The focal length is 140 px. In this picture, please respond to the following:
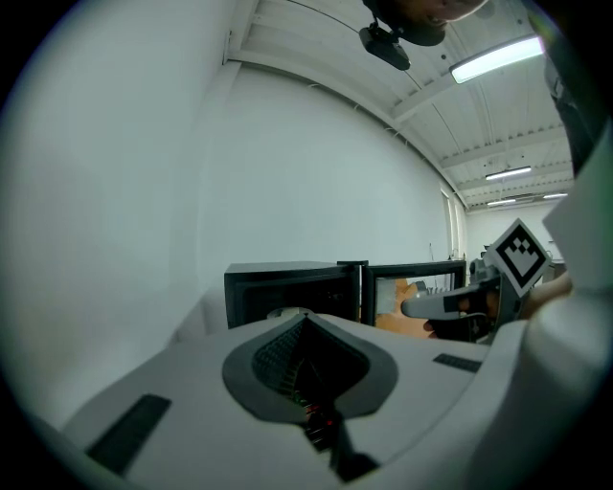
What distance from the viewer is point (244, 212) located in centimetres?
78.2

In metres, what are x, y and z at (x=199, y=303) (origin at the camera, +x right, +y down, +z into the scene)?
(-0.570, 0.318, 0.639)

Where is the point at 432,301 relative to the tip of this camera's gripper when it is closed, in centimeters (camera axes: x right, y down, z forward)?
(14.7, 1.8, 2.8)

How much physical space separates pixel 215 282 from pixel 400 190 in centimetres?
204.8

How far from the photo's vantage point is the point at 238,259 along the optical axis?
75.5cm

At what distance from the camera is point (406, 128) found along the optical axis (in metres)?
1.548

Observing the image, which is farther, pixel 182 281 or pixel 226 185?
pixel 226 185

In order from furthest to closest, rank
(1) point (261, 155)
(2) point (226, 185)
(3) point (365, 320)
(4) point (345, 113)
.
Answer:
(4) point (345, 113)
(1) point (261, 155)
(2) point (226, 185)
(3) point (365, 320)

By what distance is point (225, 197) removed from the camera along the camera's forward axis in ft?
2.411

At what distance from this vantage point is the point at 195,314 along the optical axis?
622 mm

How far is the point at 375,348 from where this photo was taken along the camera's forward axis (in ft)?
0.194

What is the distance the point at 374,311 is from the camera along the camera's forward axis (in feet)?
1.266

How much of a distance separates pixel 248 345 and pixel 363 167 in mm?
1547

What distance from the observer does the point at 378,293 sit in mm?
397

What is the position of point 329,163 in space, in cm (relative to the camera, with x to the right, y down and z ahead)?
(18.2, -65.9, 107.1)

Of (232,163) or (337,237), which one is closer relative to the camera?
(232,163)

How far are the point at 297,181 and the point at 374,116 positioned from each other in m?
1.675

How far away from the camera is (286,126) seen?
92.5 centimetres

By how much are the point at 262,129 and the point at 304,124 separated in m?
0.369

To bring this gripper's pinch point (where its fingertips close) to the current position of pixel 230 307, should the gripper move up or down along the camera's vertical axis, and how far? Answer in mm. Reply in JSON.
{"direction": "down", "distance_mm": 86}

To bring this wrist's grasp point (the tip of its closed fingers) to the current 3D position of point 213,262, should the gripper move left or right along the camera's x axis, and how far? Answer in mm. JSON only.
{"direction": "left", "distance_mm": 505}

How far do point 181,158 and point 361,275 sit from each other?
3.577ft

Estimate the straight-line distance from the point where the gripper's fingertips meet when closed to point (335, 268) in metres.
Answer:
0.300

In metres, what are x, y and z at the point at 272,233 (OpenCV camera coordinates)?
(-0.203, -0.069, 0.849)

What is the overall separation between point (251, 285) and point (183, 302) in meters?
0.645

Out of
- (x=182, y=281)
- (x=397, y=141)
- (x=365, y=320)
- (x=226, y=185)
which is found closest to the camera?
(x=365, y=320)
